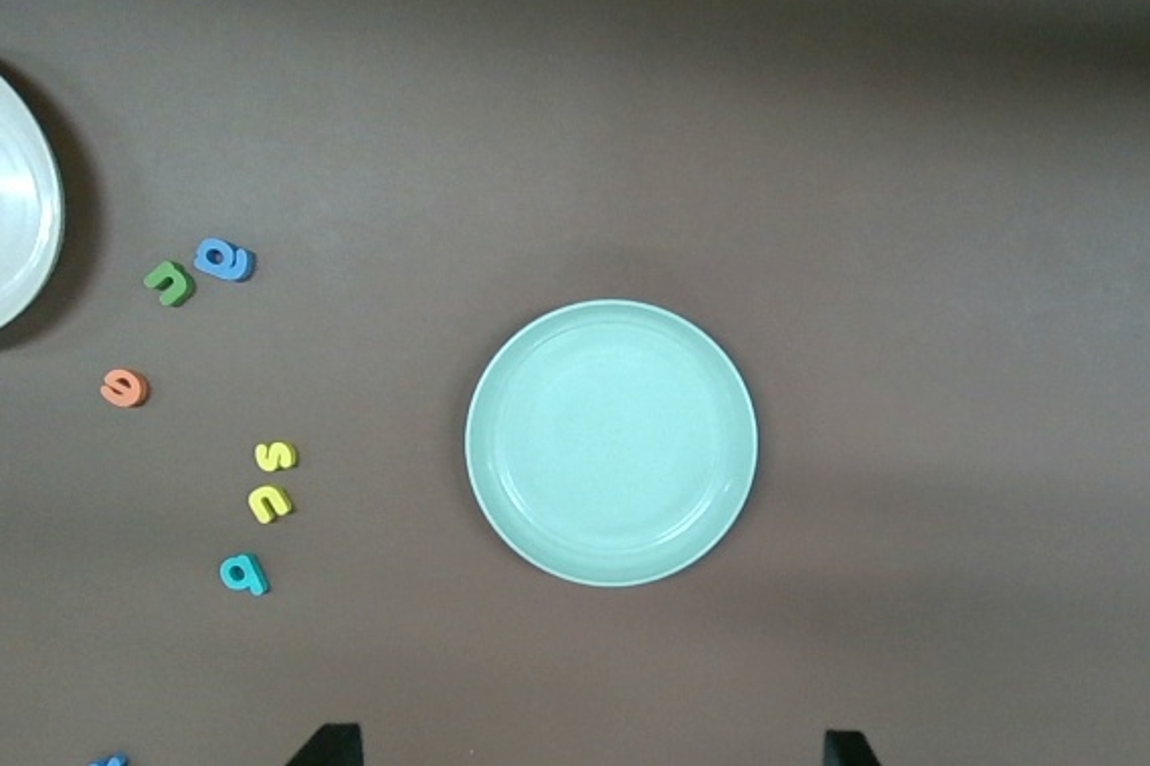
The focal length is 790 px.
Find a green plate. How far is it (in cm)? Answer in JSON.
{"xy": [613, 437], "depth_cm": 55.4}
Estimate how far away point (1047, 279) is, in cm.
54.9
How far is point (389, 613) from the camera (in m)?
0.578
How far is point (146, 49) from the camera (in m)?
0.504
